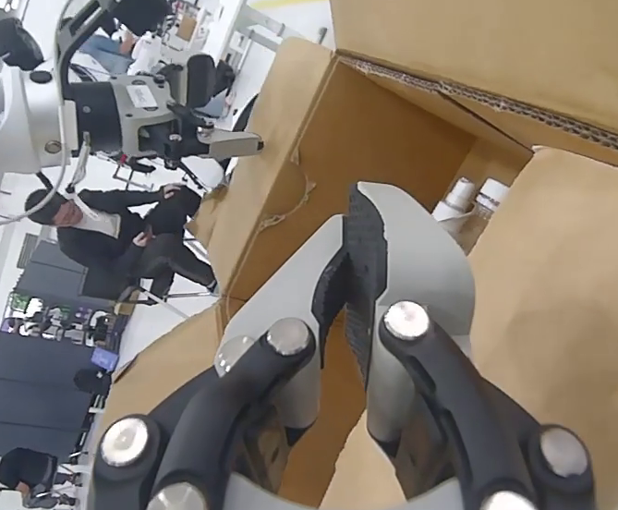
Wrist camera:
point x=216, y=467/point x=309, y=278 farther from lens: point x=309, y=278
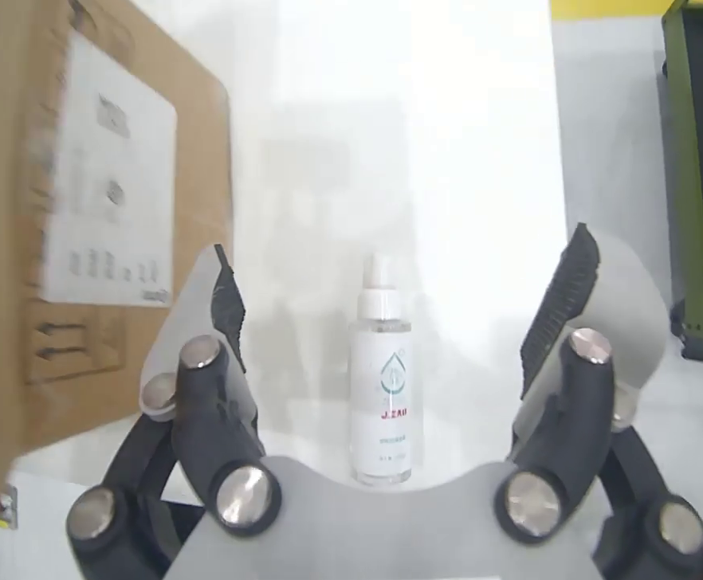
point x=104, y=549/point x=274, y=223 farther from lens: point x=274, y=223
